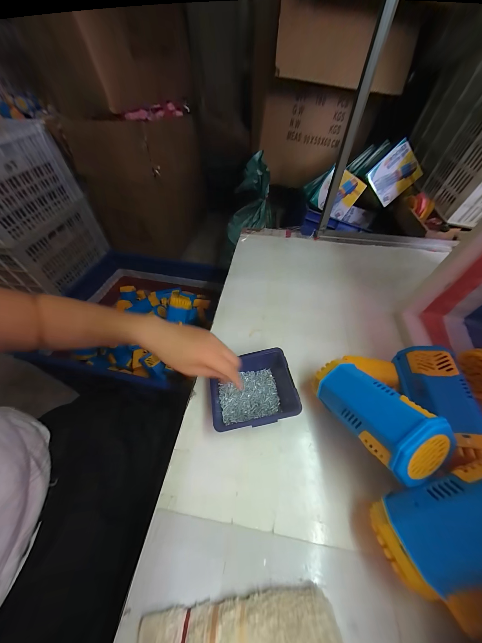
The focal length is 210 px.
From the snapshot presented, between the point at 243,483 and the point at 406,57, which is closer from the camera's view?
the point at 243,483

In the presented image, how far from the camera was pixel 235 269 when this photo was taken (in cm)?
59.0

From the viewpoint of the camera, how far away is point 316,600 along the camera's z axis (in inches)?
8.42

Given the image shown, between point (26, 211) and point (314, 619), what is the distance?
1802 mm

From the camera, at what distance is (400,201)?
89.5cm

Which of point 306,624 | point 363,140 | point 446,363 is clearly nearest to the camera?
point 306,624

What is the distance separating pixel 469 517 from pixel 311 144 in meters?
1.371

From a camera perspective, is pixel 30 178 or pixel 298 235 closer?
pixel 298 235

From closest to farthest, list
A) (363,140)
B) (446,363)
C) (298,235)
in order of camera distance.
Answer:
1. (446,363)
2. (298,235)
3. (363,140)

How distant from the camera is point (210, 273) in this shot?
3.549ft

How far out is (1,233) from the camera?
110.9 cm

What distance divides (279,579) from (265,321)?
1.207 ft

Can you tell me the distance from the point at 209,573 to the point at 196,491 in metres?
0.075

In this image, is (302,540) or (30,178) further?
(30,178)

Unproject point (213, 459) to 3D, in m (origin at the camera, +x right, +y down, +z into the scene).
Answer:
(-0.039, 0.197, 0.306)

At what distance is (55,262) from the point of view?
4.985 ft

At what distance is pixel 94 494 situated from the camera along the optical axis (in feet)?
1.033

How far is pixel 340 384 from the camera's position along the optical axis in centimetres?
29.9

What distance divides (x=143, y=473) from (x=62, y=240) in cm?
173.8

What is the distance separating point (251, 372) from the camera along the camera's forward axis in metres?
0.377

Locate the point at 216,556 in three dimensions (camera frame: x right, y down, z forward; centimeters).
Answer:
(-2.9, 26.8, 24.4)

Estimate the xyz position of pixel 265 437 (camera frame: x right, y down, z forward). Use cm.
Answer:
(3.7, 17.4, 32.1)

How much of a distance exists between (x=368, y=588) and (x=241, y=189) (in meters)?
1.439
